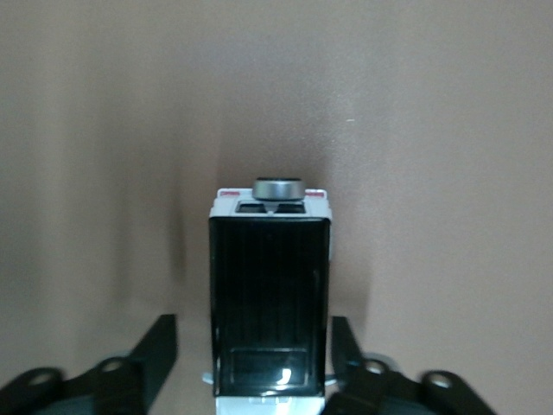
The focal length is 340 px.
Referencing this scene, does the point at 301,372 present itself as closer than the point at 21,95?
Yes

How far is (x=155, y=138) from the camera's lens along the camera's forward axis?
16.0cm

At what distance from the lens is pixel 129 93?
157mm

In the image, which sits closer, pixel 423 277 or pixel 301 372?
pixel 301 372

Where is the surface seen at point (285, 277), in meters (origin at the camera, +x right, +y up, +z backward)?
(0.003, -0.026, -0.124)

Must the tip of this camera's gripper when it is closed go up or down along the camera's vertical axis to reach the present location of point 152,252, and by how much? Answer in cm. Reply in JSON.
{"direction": "up", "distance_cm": 3.8}

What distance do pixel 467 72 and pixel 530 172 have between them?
0.060 metres

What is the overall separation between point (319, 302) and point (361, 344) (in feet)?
0.229

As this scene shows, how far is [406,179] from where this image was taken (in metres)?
0.166

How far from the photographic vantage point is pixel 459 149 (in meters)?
0.164

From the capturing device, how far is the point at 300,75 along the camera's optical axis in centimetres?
15.7

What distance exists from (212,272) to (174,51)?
104 mm

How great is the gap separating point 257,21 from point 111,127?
8.5 centimetres

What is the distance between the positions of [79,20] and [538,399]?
0.306 meters

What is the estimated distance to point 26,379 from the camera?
10.3cm

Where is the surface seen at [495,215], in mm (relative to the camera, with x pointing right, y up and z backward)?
(111, -3, -169)

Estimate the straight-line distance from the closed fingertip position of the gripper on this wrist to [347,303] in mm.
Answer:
49

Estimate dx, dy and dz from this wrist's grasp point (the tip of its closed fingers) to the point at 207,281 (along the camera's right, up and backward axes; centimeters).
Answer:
(-2.5, 2.3, -0.6)

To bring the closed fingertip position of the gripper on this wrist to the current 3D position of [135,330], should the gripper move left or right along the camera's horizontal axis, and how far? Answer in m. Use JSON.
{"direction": "left", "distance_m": 0.064}

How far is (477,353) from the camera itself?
18.0cm

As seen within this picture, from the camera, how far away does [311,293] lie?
12.5cm

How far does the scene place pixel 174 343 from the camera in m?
0.152

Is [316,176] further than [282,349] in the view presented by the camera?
Yes

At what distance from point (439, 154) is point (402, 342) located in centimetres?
10.0

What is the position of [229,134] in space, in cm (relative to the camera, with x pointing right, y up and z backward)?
(-2.4, 3.6, -16.0)
